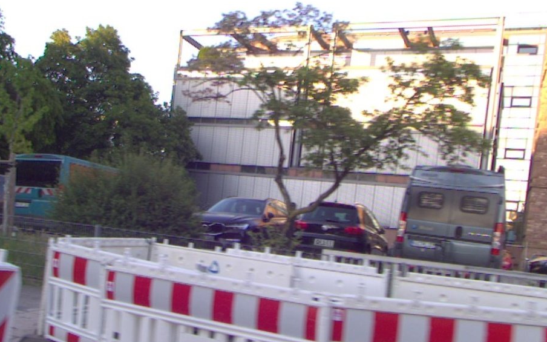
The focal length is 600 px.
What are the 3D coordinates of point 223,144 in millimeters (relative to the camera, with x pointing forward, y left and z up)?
(50817, 4283, 2048)

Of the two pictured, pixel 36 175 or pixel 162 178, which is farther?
pixel 36 175

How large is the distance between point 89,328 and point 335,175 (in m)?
4.98

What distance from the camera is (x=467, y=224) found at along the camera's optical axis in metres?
12.3

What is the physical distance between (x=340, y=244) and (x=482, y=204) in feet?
9.88

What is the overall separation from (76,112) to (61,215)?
115ft

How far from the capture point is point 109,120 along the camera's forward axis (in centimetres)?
4226

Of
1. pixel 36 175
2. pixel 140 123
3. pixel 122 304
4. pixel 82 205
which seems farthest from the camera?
pixel 140 123

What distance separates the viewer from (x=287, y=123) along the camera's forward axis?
8.32 m

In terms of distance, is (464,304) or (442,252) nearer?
(464,304)

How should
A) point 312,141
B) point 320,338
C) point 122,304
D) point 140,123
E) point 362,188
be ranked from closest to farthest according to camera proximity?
point 320,338 → point 122,304 → point 312,141 → point 140,123 → point 362,188

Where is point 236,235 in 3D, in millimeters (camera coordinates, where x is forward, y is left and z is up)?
(13756, 853, -1430)

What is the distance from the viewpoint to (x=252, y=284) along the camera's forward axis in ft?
23.6

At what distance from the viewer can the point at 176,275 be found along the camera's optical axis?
7.71m

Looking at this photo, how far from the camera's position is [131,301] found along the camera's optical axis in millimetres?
4991

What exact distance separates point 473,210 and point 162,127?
32.0 meters

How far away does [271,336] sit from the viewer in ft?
14.6

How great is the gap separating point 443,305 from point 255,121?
3900 mm

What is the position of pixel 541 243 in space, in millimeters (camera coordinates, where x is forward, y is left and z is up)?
(41914, -18086, -4830)

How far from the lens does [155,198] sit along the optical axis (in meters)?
11.3

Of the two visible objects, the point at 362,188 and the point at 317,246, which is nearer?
the point at 317,246

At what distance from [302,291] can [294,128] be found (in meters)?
2.25

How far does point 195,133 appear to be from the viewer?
170 ft
